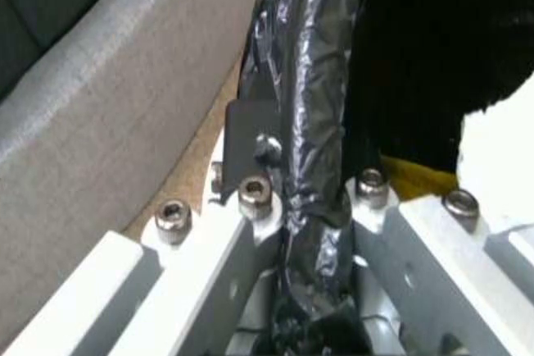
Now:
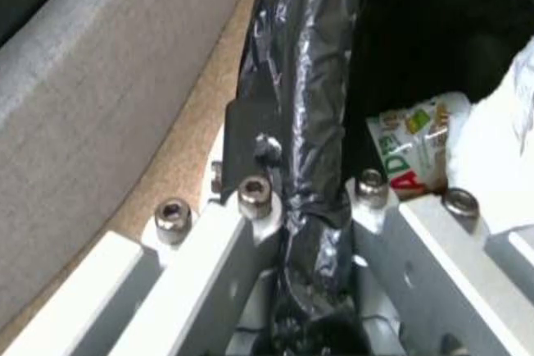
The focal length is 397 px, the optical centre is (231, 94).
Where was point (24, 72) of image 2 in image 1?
[70, 75]
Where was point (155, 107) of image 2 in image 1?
[182, 112]
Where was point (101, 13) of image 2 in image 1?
[140, 23]
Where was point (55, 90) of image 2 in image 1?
[96, 93]
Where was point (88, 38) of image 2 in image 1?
[127, 45]
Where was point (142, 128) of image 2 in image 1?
[170, 132]
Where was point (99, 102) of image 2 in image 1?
[133, 105]
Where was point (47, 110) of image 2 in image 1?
[88, 111]
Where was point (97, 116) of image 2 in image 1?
[131, 118]
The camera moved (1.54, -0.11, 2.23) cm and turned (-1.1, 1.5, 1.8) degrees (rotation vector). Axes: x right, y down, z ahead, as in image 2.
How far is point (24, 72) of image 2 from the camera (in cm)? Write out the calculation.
Same point in image 1: (70, 75)
Lens distortion: small, but non-square pixels can throw off triangulation
Depth by eye: about 30.2 cm
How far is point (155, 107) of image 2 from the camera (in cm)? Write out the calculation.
Same point in image 1: (182, 112)
Lens distortion: small
Corrected for the turn = (182, 112) rotated by (1.1, -1.5, -1.8) degrees = (172, 106)
Shift in x = 172 - 155 = 17 px
Pixels from centre = 172 - 231 = -59 px
Depth = (focal length * move right - pixels from centre * move ahead) / shift = (397 * 1.54 - (-59) * 2.23) / 17 = (611.38 - (-131.57)) / 17 = 742.95 / 17 = 43.7 cm
